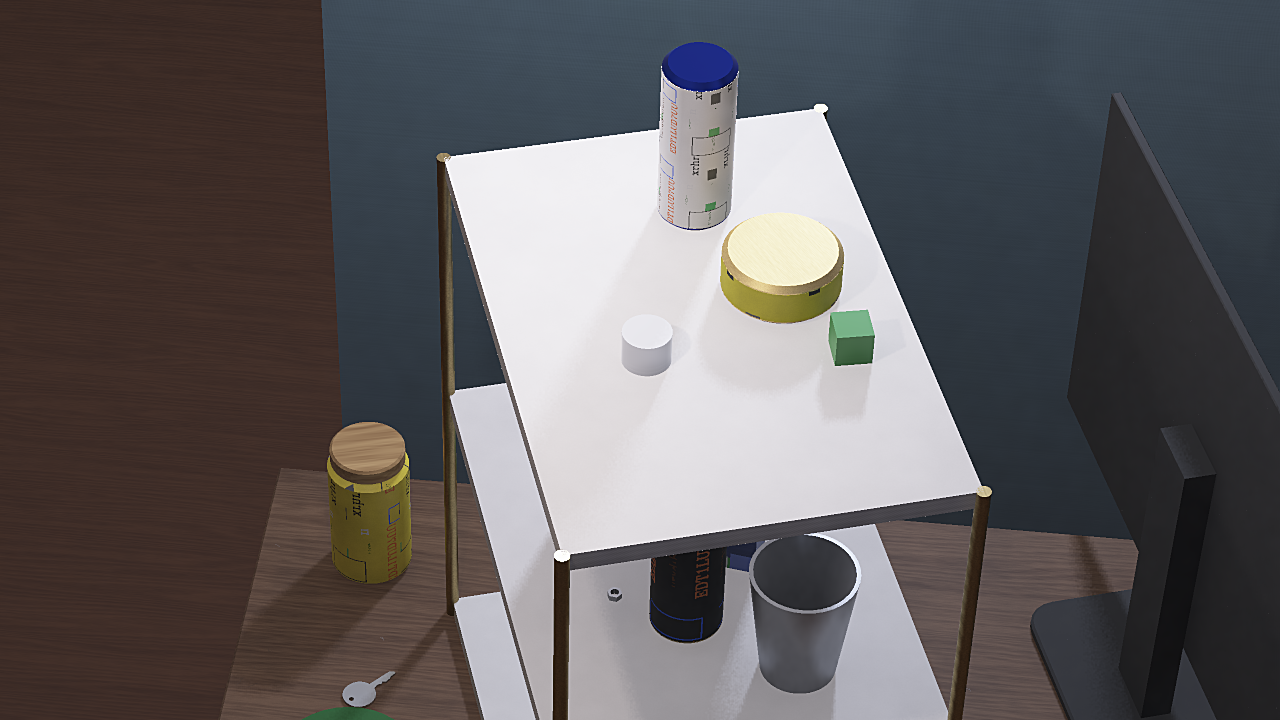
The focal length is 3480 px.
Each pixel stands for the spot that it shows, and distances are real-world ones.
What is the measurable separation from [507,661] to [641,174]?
1.580 feet

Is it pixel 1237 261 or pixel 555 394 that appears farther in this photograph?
pixel 1237 261

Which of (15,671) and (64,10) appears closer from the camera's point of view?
(15,671)

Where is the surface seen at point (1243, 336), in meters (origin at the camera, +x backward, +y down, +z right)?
(-2.513, -0.017, 0.435)

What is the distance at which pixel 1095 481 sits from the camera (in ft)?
11.06

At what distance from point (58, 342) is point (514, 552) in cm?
164.2

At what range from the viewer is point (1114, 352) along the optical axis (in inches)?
110.16

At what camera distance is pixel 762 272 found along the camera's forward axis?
94.14 inches

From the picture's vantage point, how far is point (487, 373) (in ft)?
11.00

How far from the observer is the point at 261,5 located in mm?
4570

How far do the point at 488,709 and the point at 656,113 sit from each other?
62.4 cm

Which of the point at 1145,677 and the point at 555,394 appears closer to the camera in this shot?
the point at 555,394

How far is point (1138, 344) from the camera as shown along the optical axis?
2.74 metres

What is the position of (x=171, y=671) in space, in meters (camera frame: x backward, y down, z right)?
(-3.717, 0.332, -0.500)

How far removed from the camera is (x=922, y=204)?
315.6 centimetres

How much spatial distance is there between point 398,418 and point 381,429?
58.1 centimetres

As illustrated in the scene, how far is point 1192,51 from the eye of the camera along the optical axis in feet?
9.88
